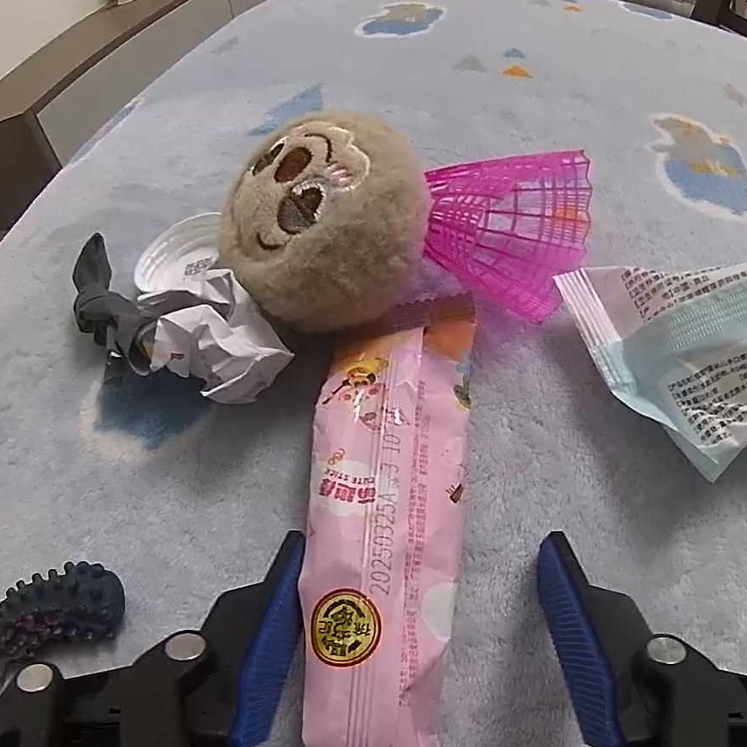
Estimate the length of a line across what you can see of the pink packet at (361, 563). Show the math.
True size ~ 3.3 cm
Opposite edges: (303, 561), (457, 567)
Apparent size = sqrt((457 - 303)**2 + (567 - 561)**2) = 154 px
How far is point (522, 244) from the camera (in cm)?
15.2
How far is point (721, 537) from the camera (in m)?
0.124
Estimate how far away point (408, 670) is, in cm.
9.3
